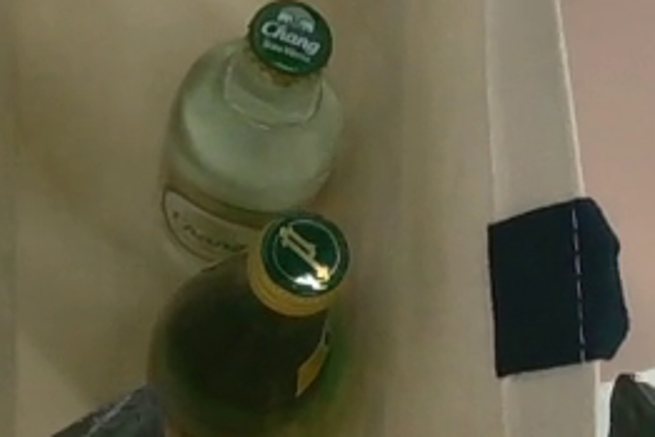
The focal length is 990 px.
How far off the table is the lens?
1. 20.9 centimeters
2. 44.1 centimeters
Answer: 2
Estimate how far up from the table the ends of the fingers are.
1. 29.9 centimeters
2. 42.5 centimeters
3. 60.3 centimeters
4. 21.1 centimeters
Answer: 1
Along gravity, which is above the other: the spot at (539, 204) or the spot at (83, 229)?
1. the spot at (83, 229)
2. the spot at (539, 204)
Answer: 2
